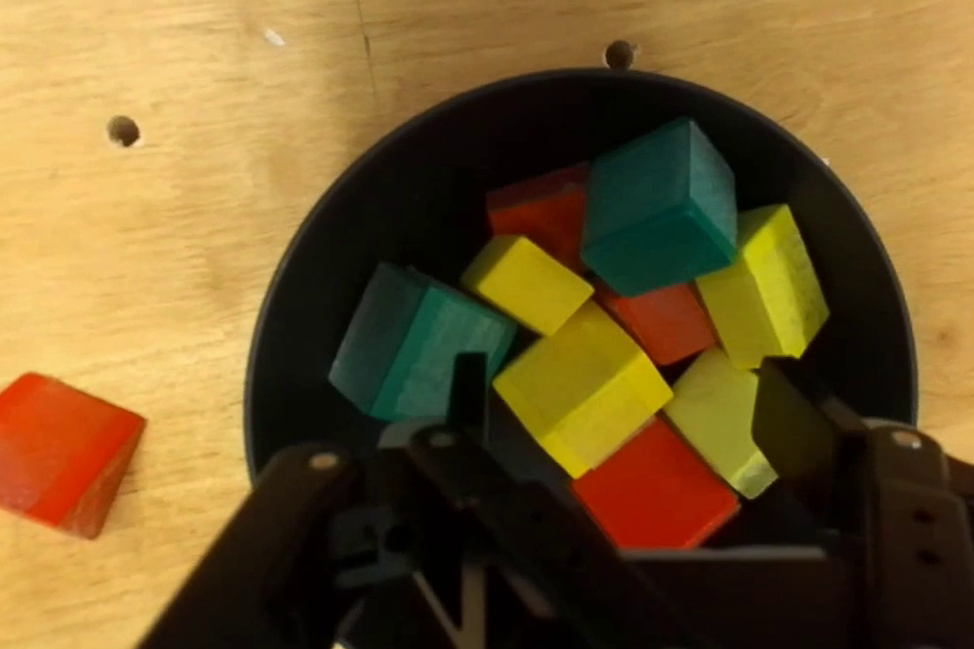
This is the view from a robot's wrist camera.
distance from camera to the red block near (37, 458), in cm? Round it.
21
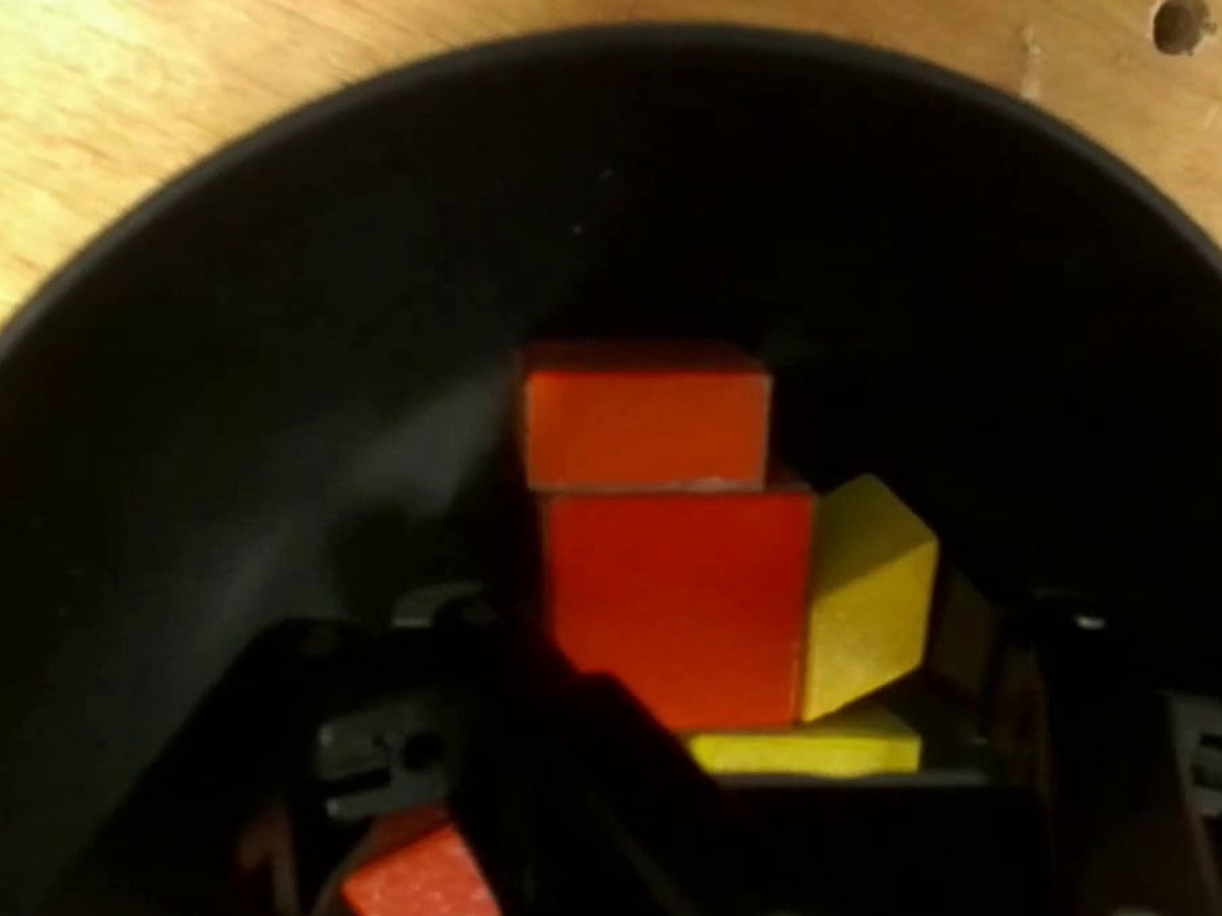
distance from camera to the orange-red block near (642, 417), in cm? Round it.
13
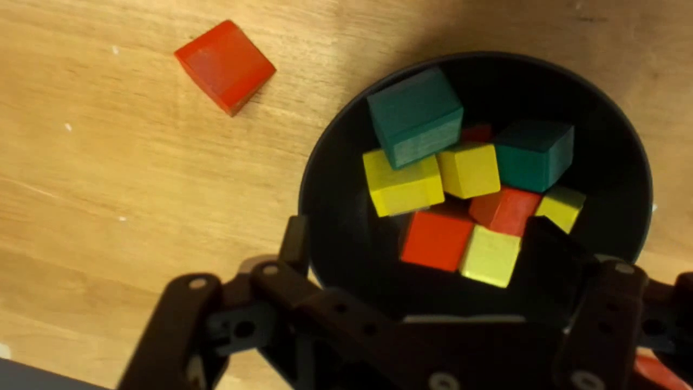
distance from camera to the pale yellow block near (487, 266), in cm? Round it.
24
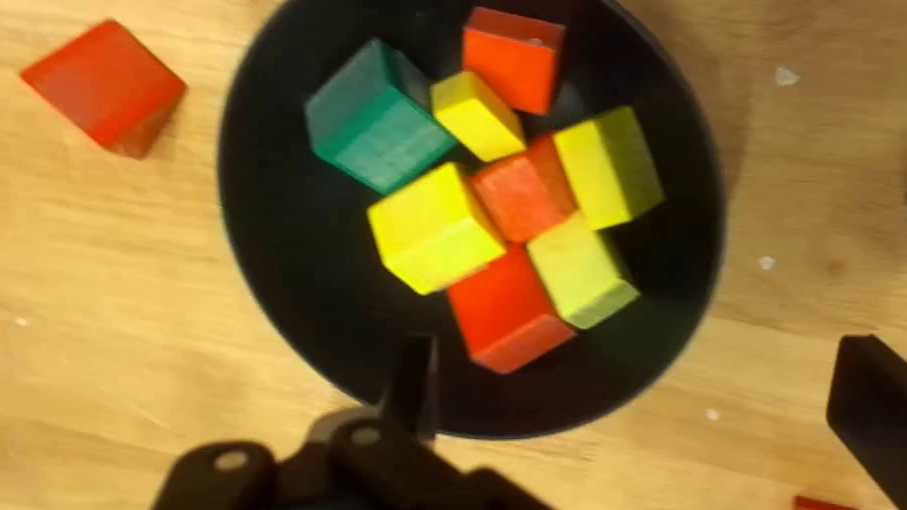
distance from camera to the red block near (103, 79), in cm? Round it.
29
